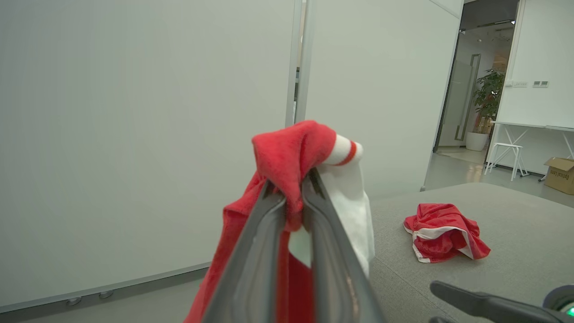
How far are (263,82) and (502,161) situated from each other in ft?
13.969

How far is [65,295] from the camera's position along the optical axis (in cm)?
59.6

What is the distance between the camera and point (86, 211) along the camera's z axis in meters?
0.580

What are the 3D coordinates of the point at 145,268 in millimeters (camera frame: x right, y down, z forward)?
(-460, 370, 691)

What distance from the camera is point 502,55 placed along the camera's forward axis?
3963 mm

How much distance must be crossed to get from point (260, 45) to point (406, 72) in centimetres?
76.5

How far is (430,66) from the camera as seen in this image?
1147 millimetres

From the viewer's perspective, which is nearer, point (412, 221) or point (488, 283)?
point (488, 283)

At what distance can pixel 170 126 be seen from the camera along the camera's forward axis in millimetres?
638

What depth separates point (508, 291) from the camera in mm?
379

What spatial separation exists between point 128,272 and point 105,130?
0.451m

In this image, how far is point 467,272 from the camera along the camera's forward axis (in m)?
0.429

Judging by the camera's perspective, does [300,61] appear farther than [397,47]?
No

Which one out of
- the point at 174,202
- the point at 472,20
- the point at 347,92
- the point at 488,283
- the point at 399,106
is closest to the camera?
the point at 488,283

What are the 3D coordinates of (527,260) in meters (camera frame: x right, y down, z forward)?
(0.544, 0.242, 0.464)

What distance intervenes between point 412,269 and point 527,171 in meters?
4.083

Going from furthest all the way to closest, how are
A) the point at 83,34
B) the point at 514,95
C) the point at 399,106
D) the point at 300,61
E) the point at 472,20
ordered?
the point at 472,20 → the point at 514,95 → the point at 399,106 → the point at 300,61 → the point at 83,34

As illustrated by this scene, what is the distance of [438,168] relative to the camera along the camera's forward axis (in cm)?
316.7

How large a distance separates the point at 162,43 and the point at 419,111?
4.005 ft

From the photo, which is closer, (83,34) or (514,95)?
(83,34)

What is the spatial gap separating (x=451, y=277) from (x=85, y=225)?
904 millimetres

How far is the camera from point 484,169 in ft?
10.885

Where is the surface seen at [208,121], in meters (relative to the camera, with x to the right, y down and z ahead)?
(-0.247, -0.103, 0.687)
